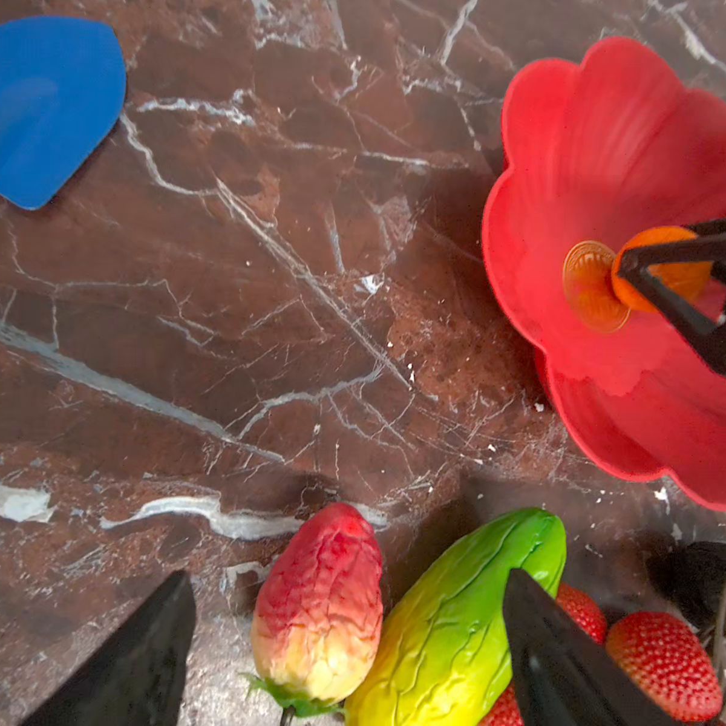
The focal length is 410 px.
If the wrist camera were aimed at the blue trowel near (13, 109), which way should it pan to aim at the strawberry near (654, 648), left or right? -> Right.
Sliding the strawberry near (654, 648) straight sideways in the image until it meets the blue trowel near (13, 109), which direction would it travel: left or right? -> Left.
Would tapping the red bowl near (630, 152) from the left move it closer to the middle of the image? -> No.
